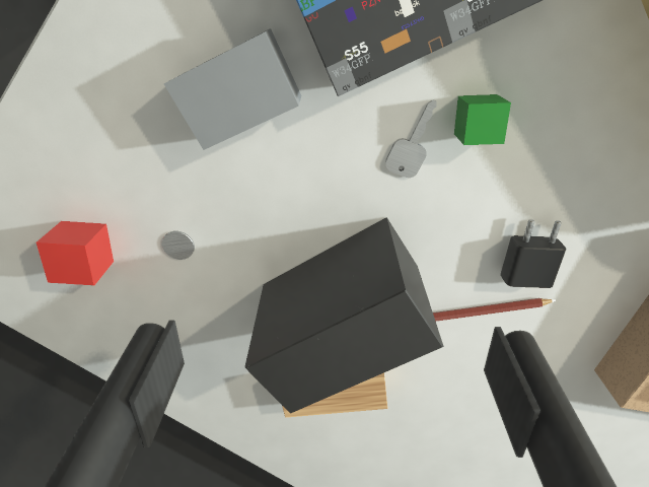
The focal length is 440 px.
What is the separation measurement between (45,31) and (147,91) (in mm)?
65

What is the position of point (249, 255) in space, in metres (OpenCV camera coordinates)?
(-0.058, 0.009, 0.339)

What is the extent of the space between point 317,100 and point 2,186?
0.232 meters

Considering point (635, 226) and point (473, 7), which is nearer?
point (473, 7)

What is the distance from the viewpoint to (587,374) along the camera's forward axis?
0.399 m

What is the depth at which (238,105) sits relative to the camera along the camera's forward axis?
0.255 meters

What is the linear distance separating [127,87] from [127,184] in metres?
0.067

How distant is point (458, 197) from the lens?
1.029ft

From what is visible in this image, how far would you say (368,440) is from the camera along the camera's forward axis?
44.7cm

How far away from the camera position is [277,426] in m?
0.437

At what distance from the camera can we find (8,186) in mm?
312

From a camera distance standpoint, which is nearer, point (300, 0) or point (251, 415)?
point (300, 0)

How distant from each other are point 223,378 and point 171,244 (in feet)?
0.479

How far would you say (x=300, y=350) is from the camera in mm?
264

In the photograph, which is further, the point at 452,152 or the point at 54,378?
the point at 54,378

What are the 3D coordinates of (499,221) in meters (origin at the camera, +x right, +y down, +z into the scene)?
(0.129, -0.016, 0.323)

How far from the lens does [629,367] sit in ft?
1.174

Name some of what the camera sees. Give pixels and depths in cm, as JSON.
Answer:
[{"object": "key", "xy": [410, 148], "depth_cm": 29.3}, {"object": "block", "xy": [482, 119], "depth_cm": 26.2}, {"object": "pencil", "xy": [491, 308], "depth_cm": 35.4}, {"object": "plug", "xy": [533, 259], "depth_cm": 31.6}, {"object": "box", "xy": [341, 320], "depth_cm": 25.4}, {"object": "coin", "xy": [177, 245], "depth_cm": 33.2}]
